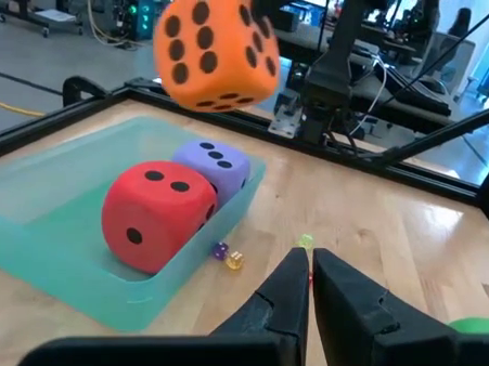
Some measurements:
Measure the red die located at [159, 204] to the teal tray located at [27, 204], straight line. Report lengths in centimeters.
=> 16.5 centimeters
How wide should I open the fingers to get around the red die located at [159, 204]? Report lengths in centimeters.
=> 10.4 centimeters
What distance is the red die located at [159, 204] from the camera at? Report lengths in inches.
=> 11.6 inches
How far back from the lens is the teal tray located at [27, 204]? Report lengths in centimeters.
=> 35.3 centimeters
